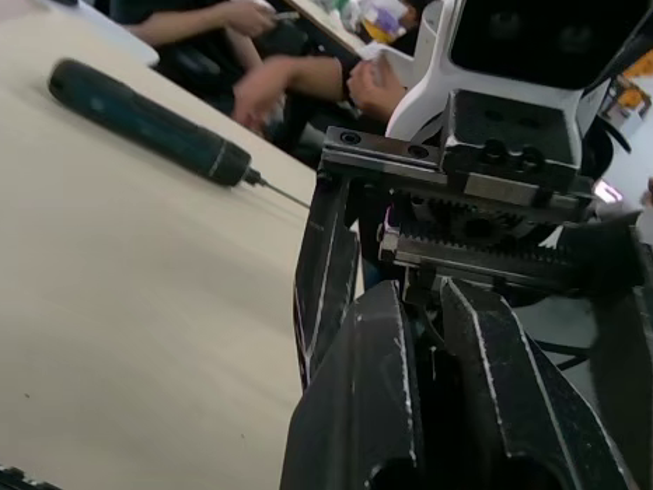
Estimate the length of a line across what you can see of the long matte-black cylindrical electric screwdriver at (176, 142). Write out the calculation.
Actual span ≈ 3.9 cm
Edges: (168, 159), (188, 120)
Span in pixels = √((188 - 168)² + (159 - 120)²) = 44 px
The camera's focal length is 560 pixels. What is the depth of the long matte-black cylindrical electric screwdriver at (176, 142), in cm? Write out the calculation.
Depth = focal length · actual span / span in pixels = 560 · 3.9 / 44 = 49.6 cm
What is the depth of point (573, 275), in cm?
15.0
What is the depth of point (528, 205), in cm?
14.0
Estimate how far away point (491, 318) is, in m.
0.07
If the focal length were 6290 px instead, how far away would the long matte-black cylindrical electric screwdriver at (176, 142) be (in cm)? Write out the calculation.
Depth = focal length · actual span / span in pixels = 6290 · 3.9 / 44 = 557.5 cm
